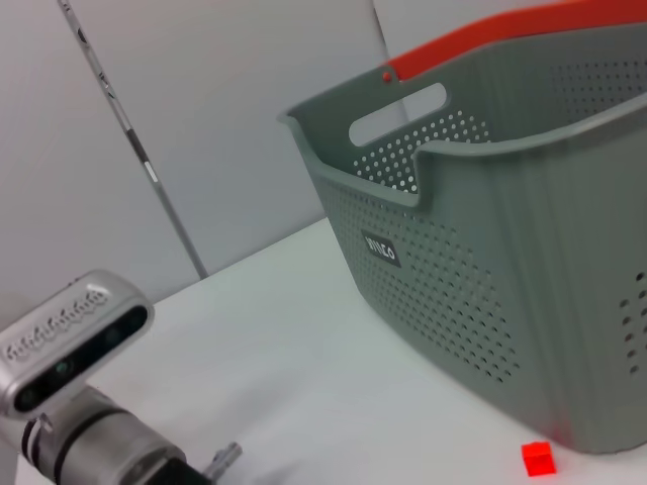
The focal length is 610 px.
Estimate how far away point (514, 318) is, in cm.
32.6
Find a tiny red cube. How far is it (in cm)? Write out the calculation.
Position in the image: (540, 459)
Endpoints: (524, 463), (552, 455)
Size in the image = √((552 - 524)² + (463 - 455)²) = 29 px
Physical size ≈ 1.6 cm
Depth = focal length × physical size / size in the image = 610 × 1.6 / 29 = 33.7 cm
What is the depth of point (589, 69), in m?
0.54
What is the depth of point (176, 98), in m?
0.77
